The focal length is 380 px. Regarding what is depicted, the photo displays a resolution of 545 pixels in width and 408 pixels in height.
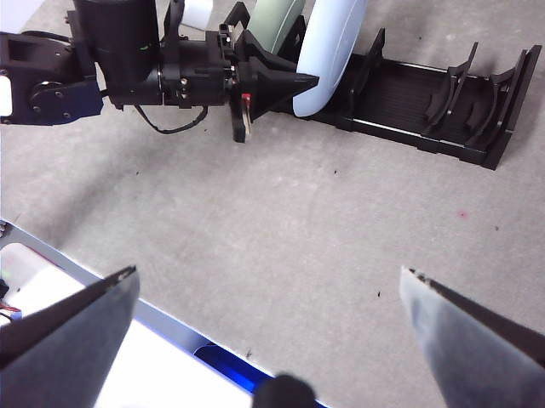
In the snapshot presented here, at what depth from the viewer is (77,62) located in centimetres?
34.2

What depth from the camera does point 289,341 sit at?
435mm

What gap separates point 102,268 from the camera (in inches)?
20.98

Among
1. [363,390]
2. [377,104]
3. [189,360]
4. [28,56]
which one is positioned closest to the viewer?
[28,56]

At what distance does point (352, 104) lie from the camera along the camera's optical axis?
1.598 feet

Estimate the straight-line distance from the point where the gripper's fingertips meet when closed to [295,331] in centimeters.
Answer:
32.7

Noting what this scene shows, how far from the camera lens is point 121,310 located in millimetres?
113

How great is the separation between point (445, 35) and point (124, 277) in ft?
1.893

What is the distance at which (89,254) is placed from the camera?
546mm

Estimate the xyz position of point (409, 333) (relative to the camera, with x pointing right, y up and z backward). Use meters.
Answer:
(0.137, -0.139, -0.408)

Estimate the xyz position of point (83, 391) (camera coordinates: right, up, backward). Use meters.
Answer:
(-0.050, -0.048, -0.097)

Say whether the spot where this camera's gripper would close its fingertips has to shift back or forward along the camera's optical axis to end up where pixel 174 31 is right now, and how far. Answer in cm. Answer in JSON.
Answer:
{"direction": "forward", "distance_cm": 22.2}

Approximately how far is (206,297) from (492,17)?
1.791 feet

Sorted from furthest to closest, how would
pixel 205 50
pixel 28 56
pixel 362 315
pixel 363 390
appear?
pixel 362 315 → pixel 363 390 → pixel 205 50 → pixel 28 56

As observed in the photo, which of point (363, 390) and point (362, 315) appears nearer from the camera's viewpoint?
point (363, 390)

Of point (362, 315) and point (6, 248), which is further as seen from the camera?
point (6, 248)

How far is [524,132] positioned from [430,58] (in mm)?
162

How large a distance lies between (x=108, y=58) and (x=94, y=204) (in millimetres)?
304

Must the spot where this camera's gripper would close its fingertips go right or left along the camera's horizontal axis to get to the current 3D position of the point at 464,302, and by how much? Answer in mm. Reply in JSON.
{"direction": "right", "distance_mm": 52}

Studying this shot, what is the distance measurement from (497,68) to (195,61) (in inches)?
15.51

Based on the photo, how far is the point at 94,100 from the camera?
360 mm

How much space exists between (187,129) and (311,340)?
0.361 metres

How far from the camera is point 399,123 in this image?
0.501 m

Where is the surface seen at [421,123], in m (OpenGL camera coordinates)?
(0.182, 0.101, -0.493)

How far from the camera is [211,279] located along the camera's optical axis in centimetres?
48.7

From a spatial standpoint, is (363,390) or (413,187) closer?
(363,390)

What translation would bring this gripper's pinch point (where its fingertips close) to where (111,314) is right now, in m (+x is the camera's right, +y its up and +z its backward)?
(-0.047, -0.005, 0.026)
